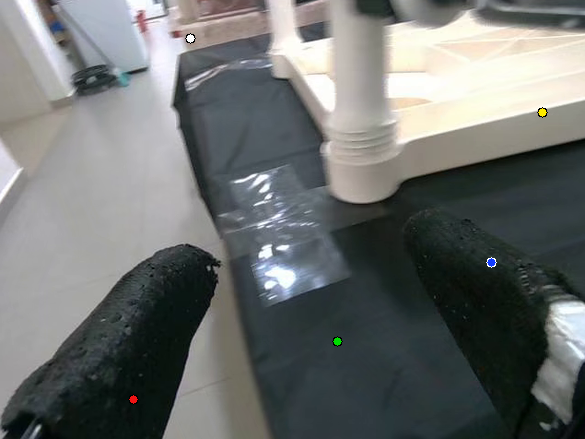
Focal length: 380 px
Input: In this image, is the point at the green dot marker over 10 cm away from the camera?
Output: yes
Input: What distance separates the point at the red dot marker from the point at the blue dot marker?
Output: about 6.8 cm
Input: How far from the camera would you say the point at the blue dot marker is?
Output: about 6.9 cm
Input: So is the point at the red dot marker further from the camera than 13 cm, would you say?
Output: no
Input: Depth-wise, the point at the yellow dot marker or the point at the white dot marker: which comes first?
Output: the point at the yellow dot marker
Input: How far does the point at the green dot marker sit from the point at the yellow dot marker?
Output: about 22.3 cm
